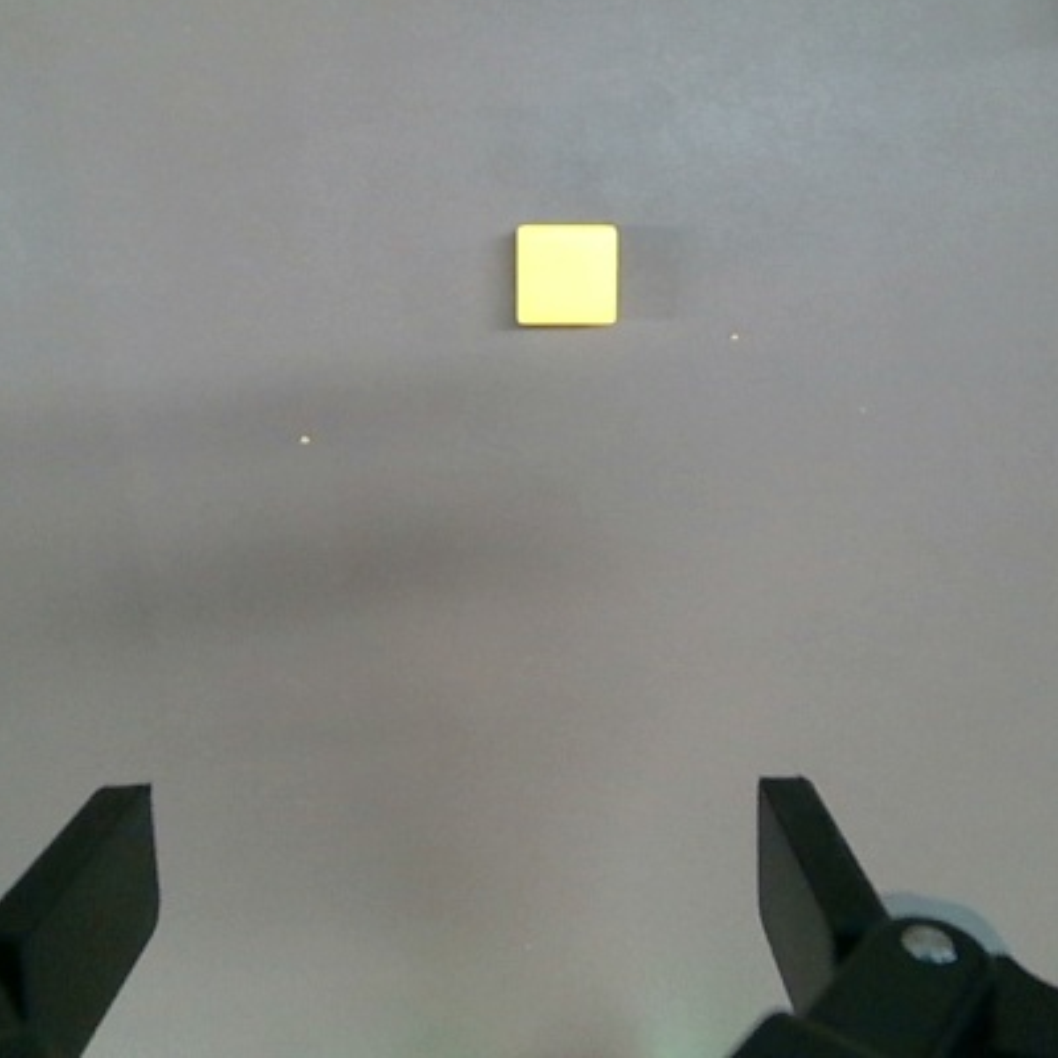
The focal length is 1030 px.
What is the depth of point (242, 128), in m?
0.548
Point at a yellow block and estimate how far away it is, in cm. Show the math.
Location: (567, 263)
Edge pixels: (517, 275), (617, 275)
Apparent span = 617 - 517 = 100 px
Physical span ~ 5.0 cm
Distance = focal length * physical span / apparent span = 1030 * 5.0 / 100 = 51.5 cm
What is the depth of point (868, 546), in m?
0.577
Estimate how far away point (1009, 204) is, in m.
0.537
